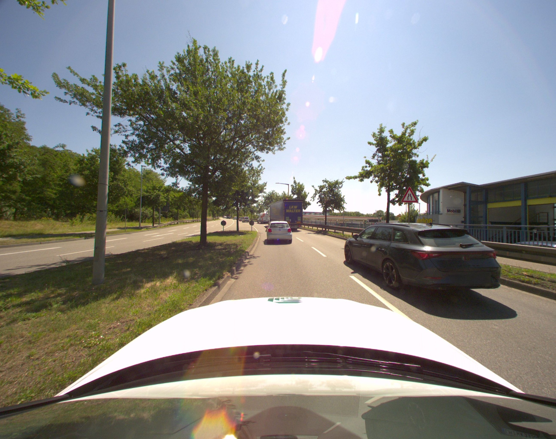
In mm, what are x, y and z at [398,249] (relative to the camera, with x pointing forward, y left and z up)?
(4394, -2464, -658)

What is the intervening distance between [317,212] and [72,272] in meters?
65.9

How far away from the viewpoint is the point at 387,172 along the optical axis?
10721 mm

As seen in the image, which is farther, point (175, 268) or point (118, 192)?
point (118, 192)

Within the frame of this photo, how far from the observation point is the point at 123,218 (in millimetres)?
40098

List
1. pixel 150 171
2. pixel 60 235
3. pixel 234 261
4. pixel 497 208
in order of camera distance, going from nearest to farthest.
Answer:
pixel 234 261 < pixel 150 171 < pixel 60 235 < pixel 497 208

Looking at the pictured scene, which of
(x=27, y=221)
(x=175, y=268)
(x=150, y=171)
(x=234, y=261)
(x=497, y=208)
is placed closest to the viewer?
(x=175, y=268)

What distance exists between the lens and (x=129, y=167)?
7.46 meters

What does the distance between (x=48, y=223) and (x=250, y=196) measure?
2578cm

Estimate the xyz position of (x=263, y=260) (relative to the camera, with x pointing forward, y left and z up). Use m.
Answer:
(7.79, 0.67, -1.57)

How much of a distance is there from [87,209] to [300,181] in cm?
3464

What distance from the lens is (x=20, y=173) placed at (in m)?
12.6

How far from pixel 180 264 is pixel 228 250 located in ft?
10.4

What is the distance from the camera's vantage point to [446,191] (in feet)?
74.5

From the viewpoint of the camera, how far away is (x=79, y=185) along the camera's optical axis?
2011 cm

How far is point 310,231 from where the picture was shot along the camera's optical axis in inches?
1003

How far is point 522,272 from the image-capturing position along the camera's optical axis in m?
5.16

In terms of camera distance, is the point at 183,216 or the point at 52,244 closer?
the point at 52,244

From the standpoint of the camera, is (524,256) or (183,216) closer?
(524,256)

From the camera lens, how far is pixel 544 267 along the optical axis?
624 centimetres

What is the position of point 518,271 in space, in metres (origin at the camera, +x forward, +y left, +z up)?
(5.28, -6.01, -1.32)

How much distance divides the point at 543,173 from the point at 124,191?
3678 cm

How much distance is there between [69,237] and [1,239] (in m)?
3.69
